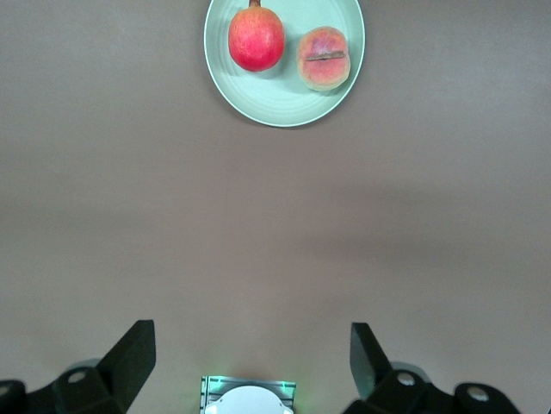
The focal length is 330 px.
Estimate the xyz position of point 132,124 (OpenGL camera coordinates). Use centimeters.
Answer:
(-22.7, 13.1, -51.8)

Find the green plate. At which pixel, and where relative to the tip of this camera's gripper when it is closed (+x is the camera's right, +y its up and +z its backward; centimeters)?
(284,107), offset (2.1, 21.3, -34.4)

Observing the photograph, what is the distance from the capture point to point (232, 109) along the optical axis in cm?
51.4

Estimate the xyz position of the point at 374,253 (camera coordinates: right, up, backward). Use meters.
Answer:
(0.174, -0.080, -0.594)

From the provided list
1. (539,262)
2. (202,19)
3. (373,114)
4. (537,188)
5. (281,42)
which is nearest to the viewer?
(281,42)

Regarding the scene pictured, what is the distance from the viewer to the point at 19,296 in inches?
23.96

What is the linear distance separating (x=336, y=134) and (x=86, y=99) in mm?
389

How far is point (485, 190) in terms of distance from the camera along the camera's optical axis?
562 mm

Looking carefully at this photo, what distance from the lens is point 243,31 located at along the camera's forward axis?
1.380 ft

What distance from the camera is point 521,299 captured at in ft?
2.076

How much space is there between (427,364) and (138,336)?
70.9cm

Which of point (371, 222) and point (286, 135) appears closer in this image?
point (286, 135)

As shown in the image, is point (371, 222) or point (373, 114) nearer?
point (373, 114)

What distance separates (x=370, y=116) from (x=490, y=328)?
48.6cm

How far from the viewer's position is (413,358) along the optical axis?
672 mm

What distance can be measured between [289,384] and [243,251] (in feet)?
1.040

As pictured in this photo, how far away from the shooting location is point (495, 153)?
543mm

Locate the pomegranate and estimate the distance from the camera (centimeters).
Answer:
(256,39), 42.3 centimeters

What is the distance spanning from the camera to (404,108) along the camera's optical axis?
518 mm
